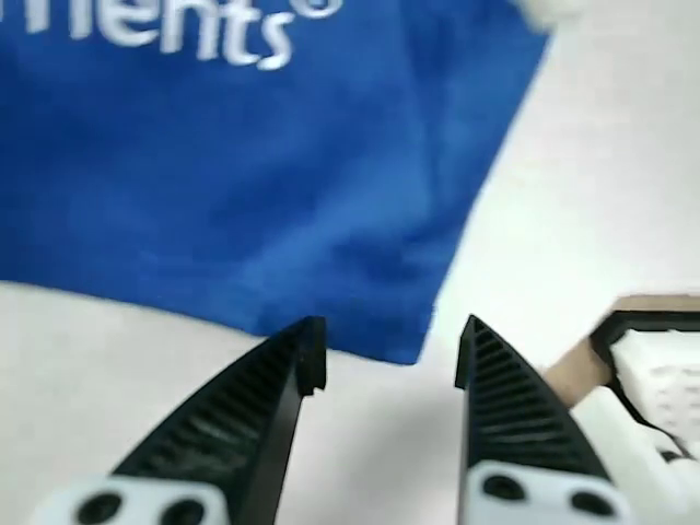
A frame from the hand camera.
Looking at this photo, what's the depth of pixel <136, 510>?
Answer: 0.070 m.
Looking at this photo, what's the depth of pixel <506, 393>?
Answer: 0.102 m.
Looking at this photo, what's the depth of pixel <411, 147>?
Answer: 0.143 m.
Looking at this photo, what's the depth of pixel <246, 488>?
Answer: 0.078 m.
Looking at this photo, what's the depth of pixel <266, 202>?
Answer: 0.149 m.
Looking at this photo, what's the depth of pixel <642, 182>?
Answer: 0.153 m.
